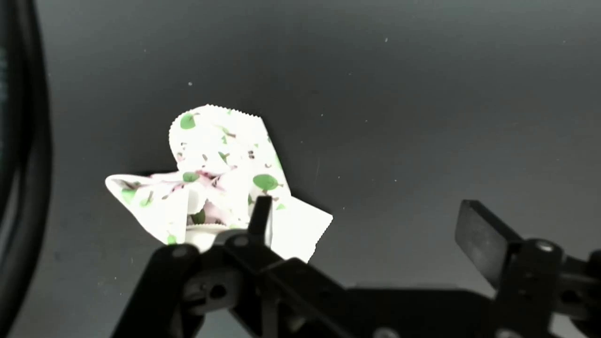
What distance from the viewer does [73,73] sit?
0.247 metres

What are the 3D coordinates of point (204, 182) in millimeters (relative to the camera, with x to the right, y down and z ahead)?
(-79, 10, 278)

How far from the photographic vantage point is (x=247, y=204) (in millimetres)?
285

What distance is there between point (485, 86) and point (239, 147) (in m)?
0.197

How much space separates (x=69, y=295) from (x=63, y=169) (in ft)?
0.476

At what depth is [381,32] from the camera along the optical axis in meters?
0.244

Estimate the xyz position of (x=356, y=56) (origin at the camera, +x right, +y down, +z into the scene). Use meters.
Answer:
(0.039, -0.083, 0.251)

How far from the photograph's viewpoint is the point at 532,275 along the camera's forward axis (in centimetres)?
9.3

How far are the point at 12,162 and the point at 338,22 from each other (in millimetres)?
272

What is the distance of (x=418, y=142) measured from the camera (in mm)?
284

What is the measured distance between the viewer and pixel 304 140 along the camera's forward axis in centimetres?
27.9

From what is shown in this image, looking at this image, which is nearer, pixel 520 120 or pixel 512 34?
pixel 512 34

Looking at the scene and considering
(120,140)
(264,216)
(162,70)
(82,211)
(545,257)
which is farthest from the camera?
(82,211)

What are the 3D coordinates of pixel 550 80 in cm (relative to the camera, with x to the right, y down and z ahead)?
(19.1, -7.0, 26.6)

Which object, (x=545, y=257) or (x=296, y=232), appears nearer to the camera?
(x=545, y=257)

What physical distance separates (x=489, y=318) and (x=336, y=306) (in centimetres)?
3.3

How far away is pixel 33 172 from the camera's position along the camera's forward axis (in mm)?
279

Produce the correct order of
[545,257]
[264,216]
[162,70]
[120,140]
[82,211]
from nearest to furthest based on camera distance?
[545,257]
[264,216]
[162,70]
[120,140]
[82,211]

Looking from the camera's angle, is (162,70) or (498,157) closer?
(162,70)

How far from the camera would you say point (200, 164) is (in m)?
0.276

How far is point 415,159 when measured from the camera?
292 millimetres

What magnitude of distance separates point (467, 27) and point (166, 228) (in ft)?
0.895

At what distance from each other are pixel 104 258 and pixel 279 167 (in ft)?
0.628
